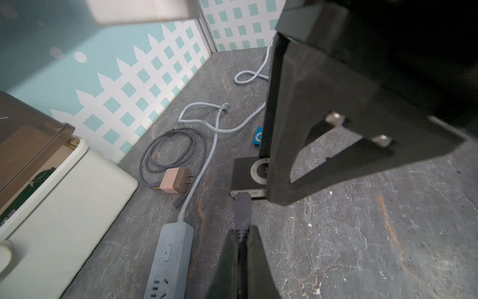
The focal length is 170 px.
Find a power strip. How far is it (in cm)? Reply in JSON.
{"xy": [168, 274], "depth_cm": 21.6}
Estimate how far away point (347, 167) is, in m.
0.078
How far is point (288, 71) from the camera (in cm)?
5.4
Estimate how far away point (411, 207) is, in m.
0.202
